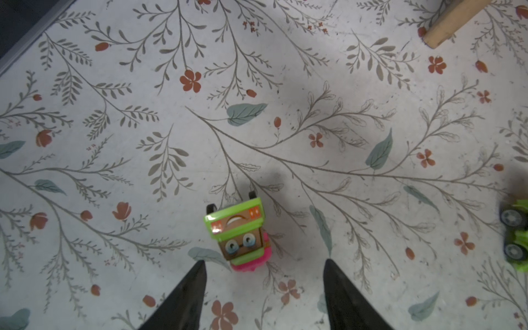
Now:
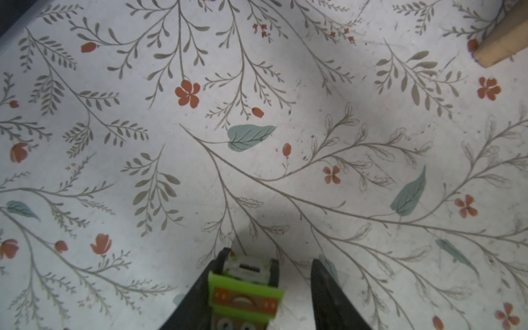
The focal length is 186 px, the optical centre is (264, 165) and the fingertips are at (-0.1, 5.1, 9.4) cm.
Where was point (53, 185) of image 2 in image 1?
[76, 164]
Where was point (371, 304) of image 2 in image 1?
[355, 242]
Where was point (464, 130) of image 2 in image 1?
[420, 98]
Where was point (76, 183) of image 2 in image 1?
[97, 161]
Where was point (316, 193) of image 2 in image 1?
[304, 156]
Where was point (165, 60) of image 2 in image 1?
[169, 54]
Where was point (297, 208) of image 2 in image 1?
[289, 169]
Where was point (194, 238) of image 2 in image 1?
[203, 199]
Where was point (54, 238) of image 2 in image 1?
[79, 209]
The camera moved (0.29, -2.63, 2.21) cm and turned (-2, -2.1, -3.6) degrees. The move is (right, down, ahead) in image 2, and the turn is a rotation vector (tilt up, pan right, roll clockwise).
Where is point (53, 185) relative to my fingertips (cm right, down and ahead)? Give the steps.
Same point in image 1: (76, 164)
Lens distortion: small
Corrected for the turn = (76, 164) rotated by (2, 2.1, 3.6) degrees = (90, 146)
Disparity in y = 146 - 185 = -39 px
Pixels from centre = 146 - 165 = -19 px
Depth = (focal length * move down - pixels from centre * move ahead) / disparity = (186 * (-2.63) - (-19) * 2.21) / (-39) = (-489.18 - (-41.99)) / (-39) = -447.19 / (-39) = 11.5 cm
Right of the camera = (x - centre x) * depth / focal length = (53 - 264) * 11.5 / 186 = -13.0 cm
Down from the camera = (y - centre y) * depth / focal length = (185 - 165) * 11.5 / 186 = 1.2 cm
From the fingertips = (right, down, depth) - fingertips = (-13.0, 1.2, 11.5) - (-0.1, 5.1, 9.4) = (-12.9, -3.9, 2.1) cm
Would the fingertips close on that exact spot? no
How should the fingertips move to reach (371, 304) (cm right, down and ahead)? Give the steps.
Same point in image 1: (355, 242)
Lens distortion: small
Corrected for the turn = (355, 242) rotated by (2, 2.1, 3.6) degrees = (357, 242)
Disparity in y = 242 - 304 = -62 px
Pixels from centre = 242 - 165 = 77 px
Depth = (focal length * move down - pixels from centre * move ahead) / disparity = (186 * (-2.63) - 77 * 2.21) / (-62) = (-489.18 - 170.17) / (-62) = -659.35 / (-62) = 10.6 cm
Right of the camera ~ 6.1 cm
Down from the camera ~ 7.5 cm
From the fingertips = (right, down, depth) - fingertips = (6.1, 7.5, 10.6) - (-0.1, 5.1, 9.4) = (6.2, 2.4, 1.2) cm
Would the fingertips close on that exact spot? no
